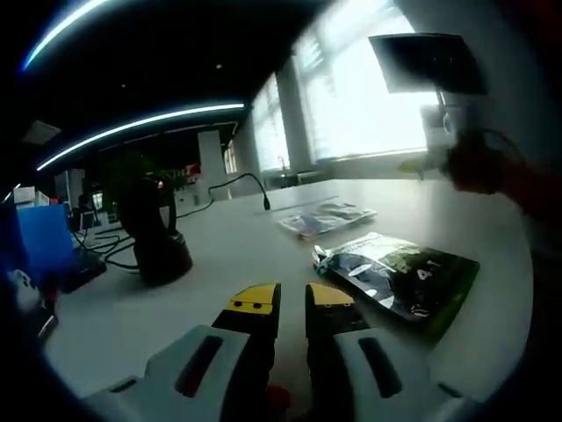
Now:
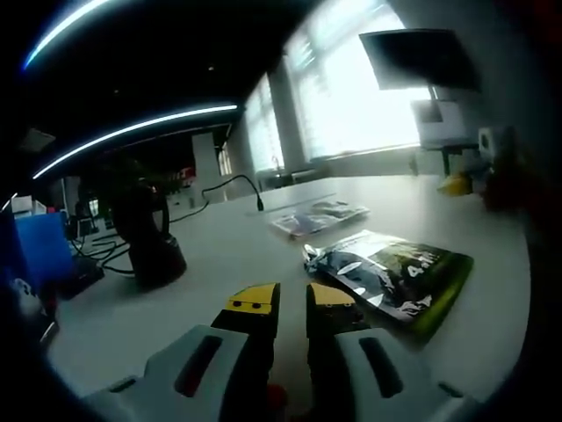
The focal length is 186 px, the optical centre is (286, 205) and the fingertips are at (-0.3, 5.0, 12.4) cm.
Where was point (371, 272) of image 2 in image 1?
[380, 274]
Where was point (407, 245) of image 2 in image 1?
[416, 249]
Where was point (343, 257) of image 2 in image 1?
[352, 259]
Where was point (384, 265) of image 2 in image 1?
[393, 268]
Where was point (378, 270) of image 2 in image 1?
[387, 272]
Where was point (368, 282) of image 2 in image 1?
[378, 284]
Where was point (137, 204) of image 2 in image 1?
[144, 199]
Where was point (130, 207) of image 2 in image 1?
[137, 200]
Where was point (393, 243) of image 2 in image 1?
[402, 246]
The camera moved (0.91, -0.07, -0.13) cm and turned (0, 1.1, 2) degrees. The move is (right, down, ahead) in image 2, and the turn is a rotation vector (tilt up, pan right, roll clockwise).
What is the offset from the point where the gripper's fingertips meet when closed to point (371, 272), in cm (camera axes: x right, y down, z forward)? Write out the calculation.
In image 1: (380, 274)
Lens distortion: too large to triangulate
Depth ≈ 15.2 cm
Right of the camera ≈ 7.8 cm
Down from the camera ≈ 6.1 cm
From the fingertips = (right, down, depth) - fingertips = (7.8, 6.1, 15.2) - (-0.3, 5.0, 12.4) = (8.1, 1.1, 2.8) cm
Would closing now pinch that exact spot? no
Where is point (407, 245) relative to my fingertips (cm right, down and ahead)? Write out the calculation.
In image 1: (416, 249)
Lens distortion: too large to triangulate
Depth ≈ 17.9 cm
Right of the camera ≈ 14.1 cm
Down from the camera ≈ 4.6 cm
From the fingertips = (right, down, depth) - fingertips = (14.1, 4.6, 17.9) - (-0.3, 5.0, 12.4) = (14.4, -0.4, 5.5) cm
Would closing now pinch that exact spot? no
